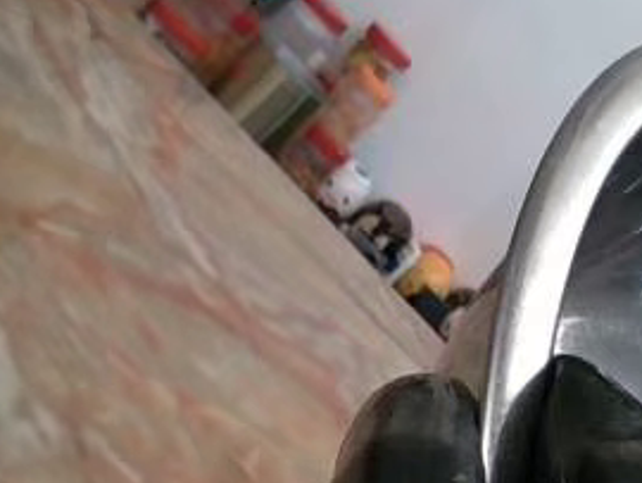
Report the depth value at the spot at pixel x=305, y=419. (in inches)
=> ~24.4 in
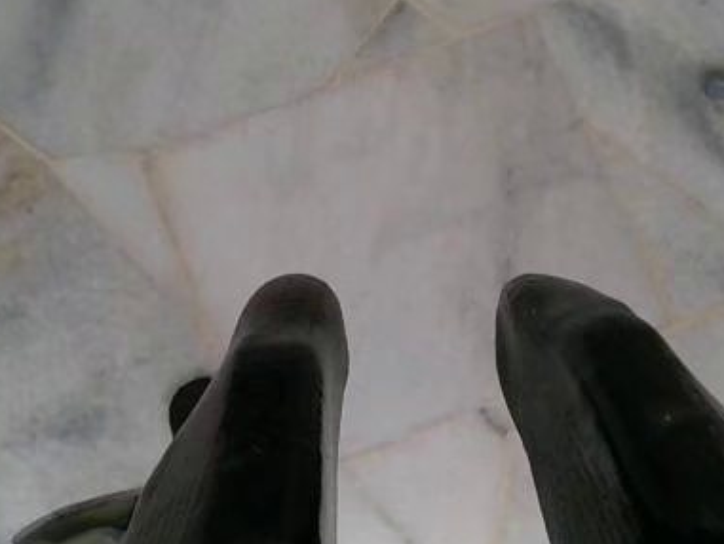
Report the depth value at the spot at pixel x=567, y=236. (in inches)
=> ~27.1 in
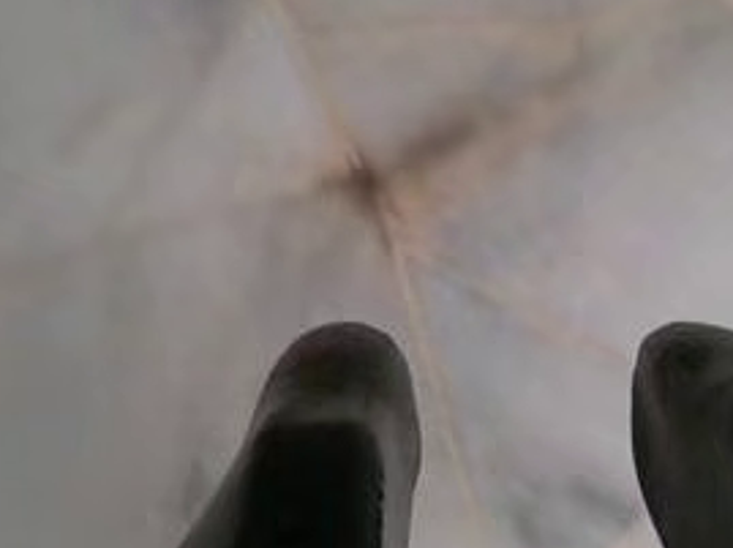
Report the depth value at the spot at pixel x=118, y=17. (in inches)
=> ~27.1 in
